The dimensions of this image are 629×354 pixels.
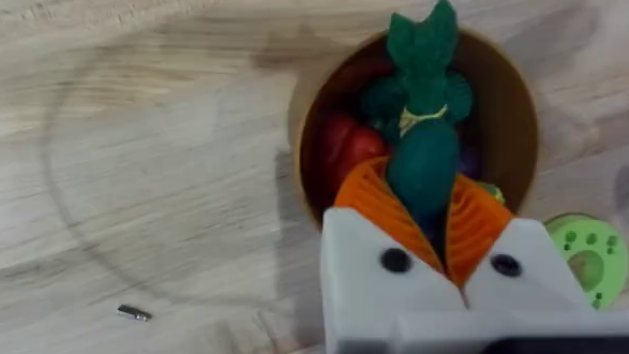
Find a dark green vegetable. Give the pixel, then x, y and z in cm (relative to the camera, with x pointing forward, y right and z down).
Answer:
(419, 172), at (16.2, 4.4, -0.2)

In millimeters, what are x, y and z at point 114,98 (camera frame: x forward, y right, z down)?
(289, -149, -59)

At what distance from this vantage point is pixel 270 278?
310 mm

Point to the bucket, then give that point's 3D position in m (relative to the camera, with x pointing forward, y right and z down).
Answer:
(512, 107), at (0.230, 0.116, -0.041)

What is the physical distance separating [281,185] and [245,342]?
0.423ft

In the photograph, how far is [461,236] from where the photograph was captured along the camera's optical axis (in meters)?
0.143

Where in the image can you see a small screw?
(133,312)

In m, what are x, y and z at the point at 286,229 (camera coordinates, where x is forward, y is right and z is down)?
(0.309, -0.022, 0.041)

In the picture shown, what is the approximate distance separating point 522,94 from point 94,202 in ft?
0.983

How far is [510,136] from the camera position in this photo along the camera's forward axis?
0.764ft

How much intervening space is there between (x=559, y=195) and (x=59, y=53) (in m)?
0.413

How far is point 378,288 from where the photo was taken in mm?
111

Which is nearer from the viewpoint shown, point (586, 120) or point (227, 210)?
point (227, 210)

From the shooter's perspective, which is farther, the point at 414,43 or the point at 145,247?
the point at 145,247

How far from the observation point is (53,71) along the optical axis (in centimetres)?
28.3

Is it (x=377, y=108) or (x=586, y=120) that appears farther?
(x=586, y=120)

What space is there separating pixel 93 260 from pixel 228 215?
0.347ft

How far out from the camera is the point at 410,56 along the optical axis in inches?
7.84

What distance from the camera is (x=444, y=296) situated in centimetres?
10.9

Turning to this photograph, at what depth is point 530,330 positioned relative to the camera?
0.310 ft
